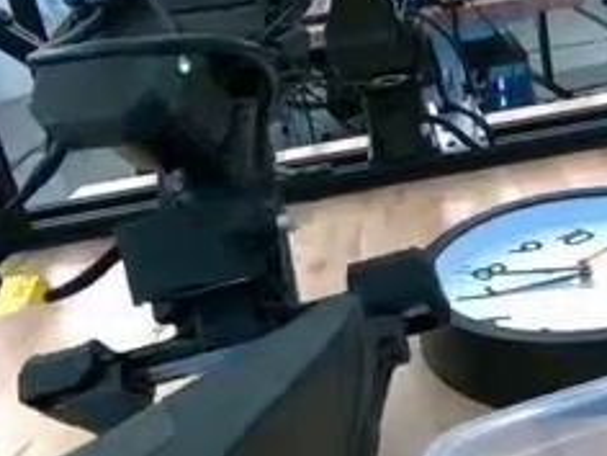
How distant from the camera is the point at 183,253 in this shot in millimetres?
378

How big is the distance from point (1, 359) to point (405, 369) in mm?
284

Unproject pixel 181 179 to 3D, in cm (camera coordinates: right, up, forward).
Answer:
(-4.9, 2.1, 37.7)

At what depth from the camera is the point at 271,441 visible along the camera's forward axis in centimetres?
7.6

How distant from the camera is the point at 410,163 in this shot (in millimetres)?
737

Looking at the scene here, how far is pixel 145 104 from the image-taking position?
0.336 m

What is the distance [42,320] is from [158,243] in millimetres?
294

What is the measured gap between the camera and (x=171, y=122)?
34.0cm

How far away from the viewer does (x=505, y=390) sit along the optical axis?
1.307 ft

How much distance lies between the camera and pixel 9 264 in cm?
76.7

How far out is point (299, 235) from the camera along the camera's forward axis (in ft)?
2.232

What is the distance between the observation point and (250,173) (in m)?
0.374

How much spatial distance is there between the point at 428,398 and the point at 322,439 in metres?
0.345

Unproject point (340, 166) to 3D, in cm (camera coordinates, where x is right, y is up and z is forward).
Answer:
(3.6, 5.5, 75.4)

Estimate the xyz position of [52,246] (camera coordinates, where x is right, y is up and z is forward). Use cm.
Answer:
(-20.8, -1.4, 78.5)

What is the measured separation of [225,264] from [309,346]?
288 mm
